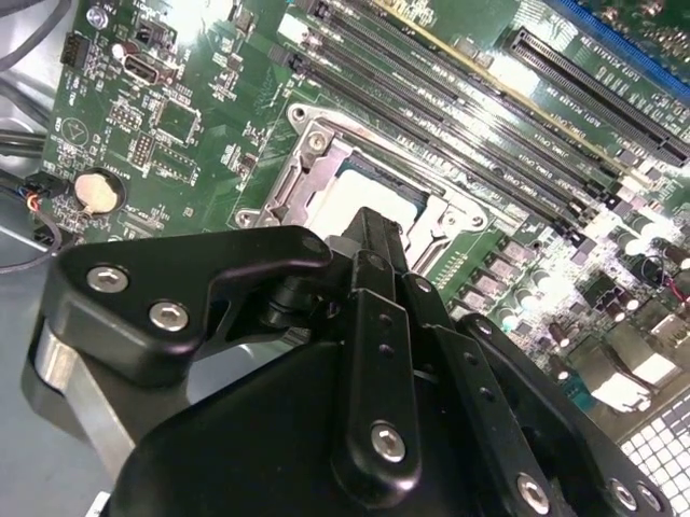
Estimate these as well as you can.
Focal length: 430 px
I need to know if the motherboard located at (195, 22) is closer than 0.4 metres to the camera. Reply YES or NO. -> YES.
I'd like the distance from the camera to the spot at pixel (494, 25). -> 16.4 centimetres.
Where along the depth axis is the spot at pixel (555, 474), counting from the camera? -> 9.0 centimetres.
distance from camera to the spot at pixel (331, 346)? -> 8.7 centimetres.
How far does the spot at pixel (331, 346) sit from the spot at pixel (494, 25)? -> 14.6 centimetres.
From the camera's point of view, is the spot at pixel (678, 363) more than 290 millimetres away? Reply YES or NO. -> NO.
